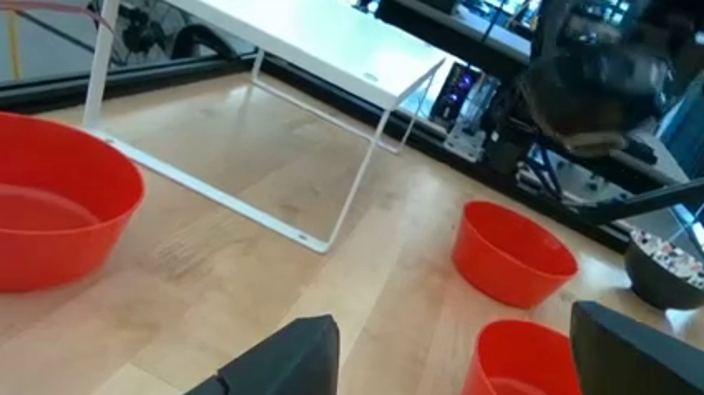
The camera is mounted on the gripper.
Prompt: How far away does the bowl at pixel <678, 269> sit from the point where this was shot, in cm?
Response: Approximately 58.4 cm

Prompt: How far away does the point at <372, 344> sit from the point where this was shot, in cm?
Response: Approximately 35.1 cm

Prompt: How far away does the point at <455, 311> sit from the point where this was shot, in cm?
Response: Approximately 42.3 cm

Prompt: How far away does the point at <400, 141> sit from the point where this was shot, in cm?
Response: Approximately 74.9 cm

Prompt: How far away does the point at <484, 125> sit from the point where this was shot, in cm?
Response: Approximately 82.1 cm

